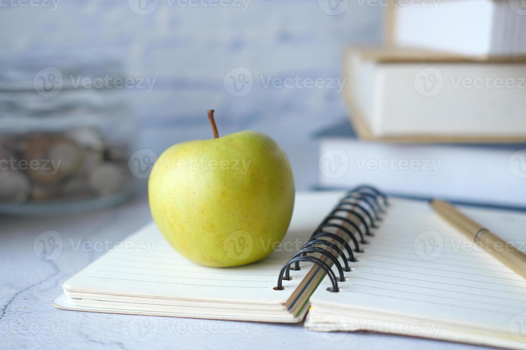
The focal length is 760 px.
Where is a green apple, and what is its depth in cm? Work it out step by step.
Location: (223, 197)
Endpoints: (150, 208), (293, 188)
Size in pixels = √((293 - 150)² + (208 - 188)²) = 144 px
Physical size ≈ 7.2 cm
Distance from the camera = focal length · physical size / size in pixels = 760 · 7.2 / 144 = 38.0 cm
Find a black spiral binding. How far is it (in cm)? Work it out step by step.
Location: (322, 237)
Endpoints: (281, 289), (380, 192)
Size in pixels = √((380 - 281)² + (289 - 192)²) = 139 px
Physical size ≈ 7.8 cm
Distance from the camera = focal length · physical size / size in pixels = 760 · 7.8 / 139 = 42.6 cm
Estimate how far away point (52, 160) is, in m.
0.510
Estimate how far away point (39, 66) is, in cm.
54.6
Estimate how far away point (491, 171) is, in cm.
50.3
